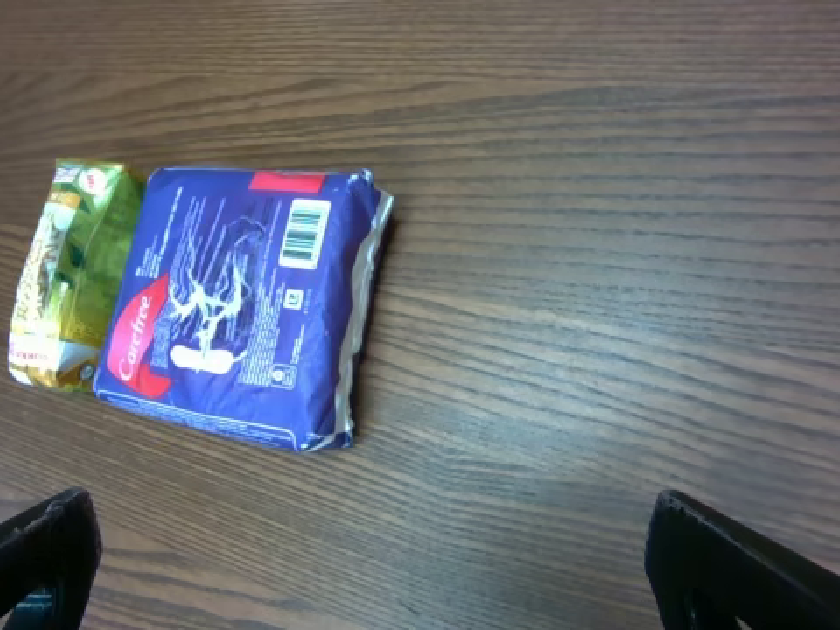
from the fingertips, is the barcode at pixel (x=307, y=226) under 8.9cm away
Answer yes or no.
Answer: no
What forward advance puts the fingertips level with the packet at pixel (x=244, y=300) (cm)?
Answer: 16.4cm
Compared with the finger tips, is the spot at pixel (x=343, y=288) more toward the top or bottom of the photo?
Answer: top
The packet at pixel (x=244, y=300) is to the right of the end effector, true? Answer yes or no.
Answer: no
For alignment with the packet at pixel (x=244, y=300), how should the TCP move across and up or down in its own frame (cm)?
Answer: 5.8cm left and 3.1cm down
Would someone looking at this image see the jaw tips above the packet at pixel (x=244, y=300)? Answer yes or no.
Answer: no
